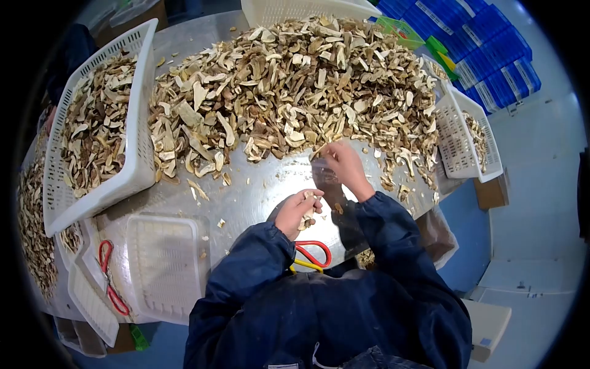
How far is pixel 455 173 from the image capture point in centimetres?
61.5

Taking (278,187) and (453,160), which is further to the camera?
(453,160)

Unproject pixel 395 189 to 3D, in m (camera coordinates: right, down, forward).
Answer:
(0.282, -0.019, 0.546)

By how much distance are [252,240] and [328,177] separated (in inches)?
9.70

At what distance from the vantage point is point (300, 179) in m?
0.462

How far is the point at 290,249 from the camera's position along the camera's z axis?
36.4 centimetres

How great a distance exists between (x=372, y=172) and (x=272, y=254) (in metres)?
0.362

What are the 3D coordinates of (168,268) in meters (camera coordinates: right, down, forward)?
(-0.328, 0.175, 0.343)

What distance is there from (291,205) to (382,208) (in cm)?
18.5

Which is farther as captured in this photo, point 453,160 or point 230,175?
point 453,160

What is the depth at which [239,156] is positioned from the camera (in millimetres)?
433

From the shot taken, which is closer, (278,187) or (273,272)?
(273,272)

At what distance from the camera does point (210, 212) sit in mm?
392

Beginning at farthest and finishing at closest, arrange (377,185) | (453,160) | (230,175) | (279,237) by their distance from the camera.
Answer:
(453,160) → (377,185) → (230,175) → (279,237)

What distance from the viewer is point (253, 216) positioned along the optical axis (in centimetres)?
41.9

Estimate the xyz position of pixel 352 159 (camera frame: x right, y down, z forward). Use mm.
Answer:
(101, -77, 388)

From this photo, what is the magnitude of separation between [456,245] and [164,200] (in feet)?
3.581

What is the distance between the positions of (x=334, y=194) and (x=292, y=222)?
15.5 cm

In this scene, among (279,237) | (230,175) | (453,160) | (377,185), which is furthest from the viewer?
(453,160)

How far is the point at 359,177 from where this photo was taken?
386mm

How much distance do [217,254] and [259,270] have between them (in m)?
0.124

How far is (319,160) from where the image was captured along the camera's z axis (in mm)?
483

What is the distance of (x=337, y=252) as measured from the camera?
46.2 centimetres
